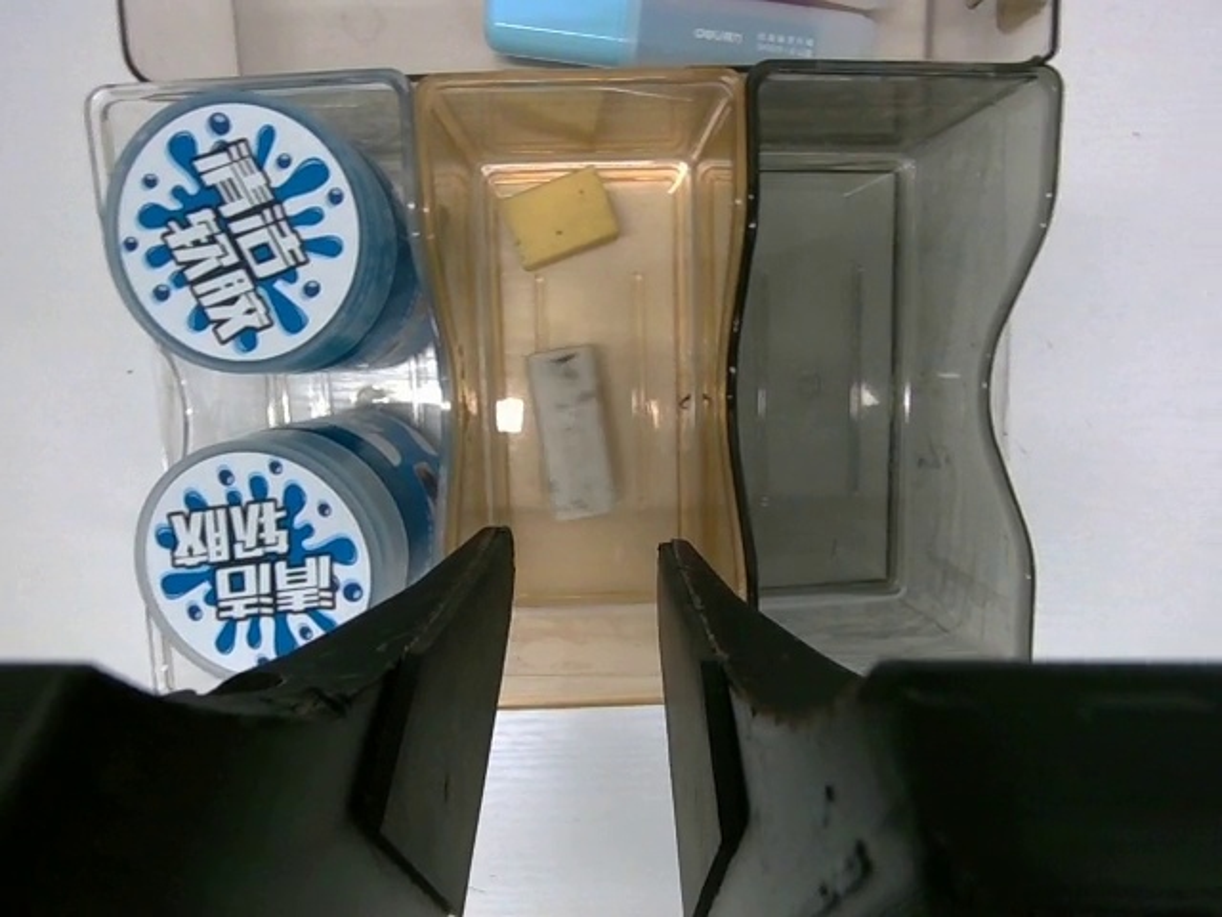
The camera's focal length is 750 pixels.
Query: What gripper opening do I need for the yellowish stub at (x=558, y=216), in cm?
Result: Approximately 2.3 centimeters.
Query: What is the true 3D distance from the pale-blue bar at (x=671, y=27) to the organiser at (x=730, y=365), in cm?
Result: About 10.5 centimeters, straight-line.
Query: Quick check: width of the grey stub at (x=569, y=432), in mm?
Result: About 21 millimeters across.
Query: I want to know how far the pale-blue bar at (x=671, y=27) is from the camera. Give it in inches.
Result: Depth: 8.7 inches.
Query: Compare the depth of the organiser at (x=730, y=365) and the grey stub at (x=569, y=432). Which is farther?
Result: The grey stub is more distant.
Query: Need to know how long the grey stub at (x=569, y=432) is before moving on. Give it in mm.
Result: About 55 millimeters, I think.
